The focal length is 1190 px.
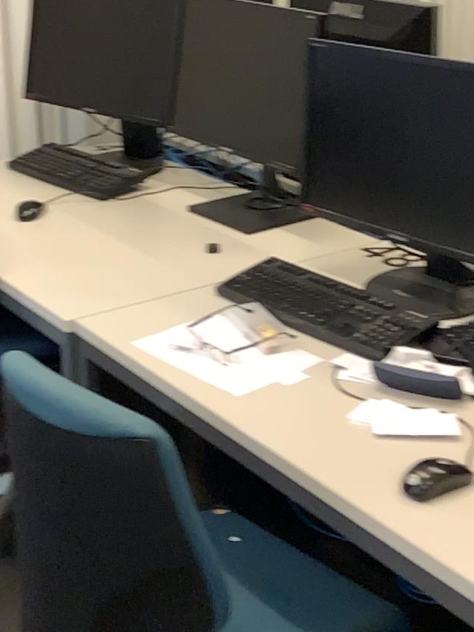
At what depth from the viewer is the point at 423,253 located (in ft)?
8.01

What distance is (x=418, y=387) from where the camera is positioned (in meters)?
1.97

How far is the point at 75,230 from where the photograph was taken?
276cm

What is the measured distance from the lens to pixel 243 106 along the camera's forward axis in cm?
274

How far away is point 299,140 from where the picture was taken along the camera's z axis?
2472 millimetres

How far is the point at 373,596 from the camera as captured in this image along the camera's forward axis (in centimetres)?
211

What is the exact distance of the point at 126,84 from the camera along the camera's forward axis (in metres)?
3.09

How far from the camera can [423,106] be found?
2.18m

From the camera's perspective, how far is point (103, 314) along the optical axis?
7.55ft
